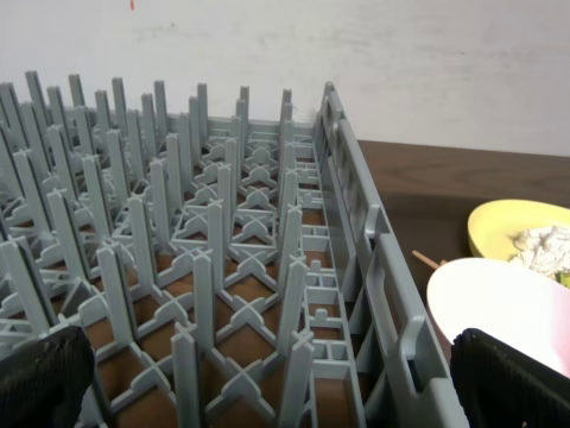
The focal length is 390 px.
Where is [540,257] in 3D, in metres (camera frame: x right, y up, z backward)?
(0.234, -0.040, -0.361)

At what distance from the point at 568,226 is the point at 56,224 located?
1.600 ft

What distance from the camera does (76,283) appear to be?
0.283 meters

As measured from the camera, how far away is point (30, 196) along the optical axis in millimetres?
308

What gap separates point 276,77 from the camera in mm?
552

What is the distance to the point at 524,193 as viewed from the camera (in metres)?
0.507

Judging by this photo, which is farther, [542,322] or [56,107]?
[56,107]

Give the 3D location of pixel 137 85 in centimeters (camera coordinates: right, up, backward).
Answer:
(-21.6, 18.8, -55.3)

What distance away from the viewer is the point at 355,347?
10.55 inches

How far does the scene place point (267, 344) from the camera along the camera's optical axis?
26.8cm

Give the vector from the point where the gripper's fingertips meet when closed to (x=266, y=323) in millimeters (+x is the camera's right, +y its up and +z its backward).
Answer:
(-8, -46, -186)

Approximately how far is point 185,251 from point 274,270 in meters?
0.078

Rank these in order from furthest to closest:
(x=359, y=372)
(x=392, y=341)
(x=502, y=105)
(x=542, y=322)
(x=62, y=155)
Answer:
(x=502, y=105), (x=62, y=155), (x=542, y=322), (x=359, y=372), (x=392, y=341)

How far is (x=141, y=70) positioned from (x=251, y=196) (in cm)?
29.0

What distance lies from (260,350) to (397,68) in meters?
0.447

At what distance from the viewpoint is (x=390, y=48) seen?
53.4 centimetres

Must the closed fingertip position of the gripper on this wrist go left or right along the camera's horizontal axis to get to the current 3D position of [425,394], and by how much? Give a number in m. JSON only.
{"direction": "right", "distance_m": 0.062}

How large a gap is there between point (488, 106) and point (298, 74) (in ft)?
0.934

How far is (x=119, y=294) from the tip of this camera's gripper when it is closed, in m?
0.160

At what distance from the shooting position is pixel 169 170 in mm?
361

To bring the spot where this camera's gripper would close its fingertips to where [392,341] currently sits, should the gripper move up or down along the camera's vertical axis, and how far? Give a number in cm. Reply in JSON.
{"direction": "down", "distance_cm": 3.3}

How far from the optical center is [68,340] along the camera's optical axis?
0.086m

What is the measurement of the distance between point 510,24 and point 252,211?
43.4cm

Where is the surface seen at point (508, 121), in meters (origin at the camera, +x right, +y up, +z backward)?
(0.336, 0.138, -0.593)

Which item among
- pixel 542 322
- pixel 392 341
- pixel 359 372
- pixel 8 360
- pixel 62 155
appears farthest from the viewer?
pixel 62 155

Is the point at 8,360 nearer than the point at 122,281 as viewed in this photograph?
Yes

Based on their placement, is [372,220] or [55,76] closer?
[372,220]
